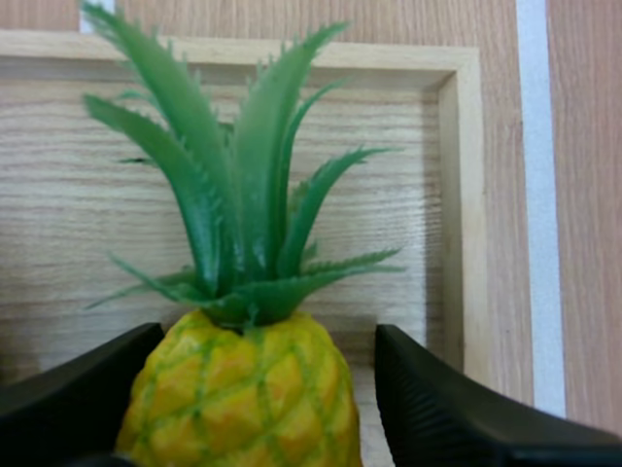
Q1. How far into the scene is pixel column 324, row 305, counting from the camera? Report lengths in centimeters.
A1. ~12.8 cm.

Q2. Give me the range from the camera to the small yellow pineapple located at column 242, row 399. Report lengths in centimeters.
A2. ~7.2 cm.

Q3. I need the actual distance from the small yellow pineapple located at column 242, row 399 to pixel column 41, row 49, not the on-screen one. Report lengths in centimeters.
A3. ~11.7 cm.

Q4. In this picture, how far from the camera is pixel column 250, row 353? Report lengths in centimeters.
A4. ~7.7 cm.

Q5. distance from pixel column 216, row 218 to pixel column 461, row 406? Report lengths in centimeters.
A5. ~6.1 cm.

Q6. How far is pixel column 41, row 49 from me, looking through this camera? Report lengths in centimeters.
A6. ~11.1 cm.

